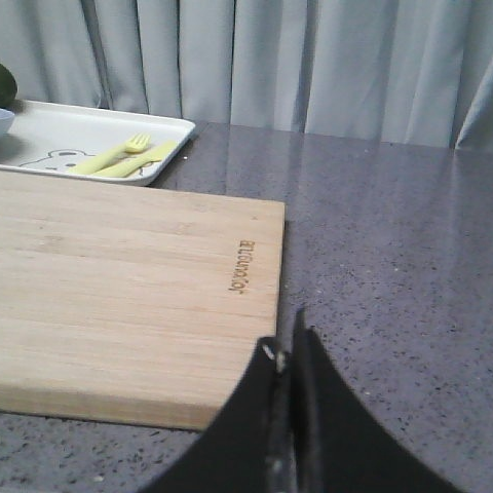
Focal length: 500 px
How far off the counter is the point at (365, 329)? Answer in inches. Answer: Roughly 0 in.
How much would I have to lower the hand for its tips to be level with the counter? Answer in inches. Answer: Roughly 4 in.
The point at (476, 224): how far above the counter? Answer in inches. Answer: Roughly 0 in.
